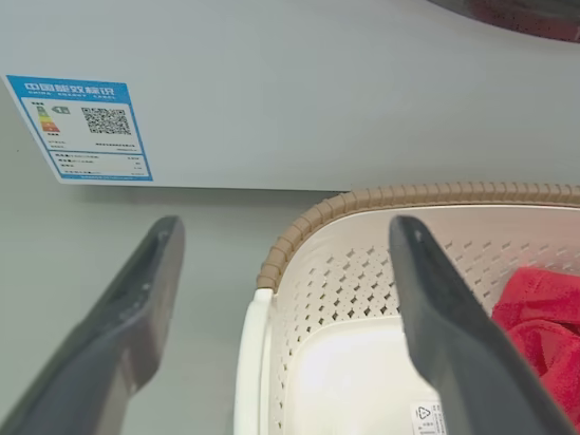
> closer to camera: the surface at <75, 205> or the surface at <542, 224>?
The surface at <542, 224>
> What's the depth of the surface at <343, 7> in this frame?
24.0 centimetres
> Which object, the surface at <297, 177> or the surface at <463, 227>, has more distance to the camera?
The surface at <297, 177>
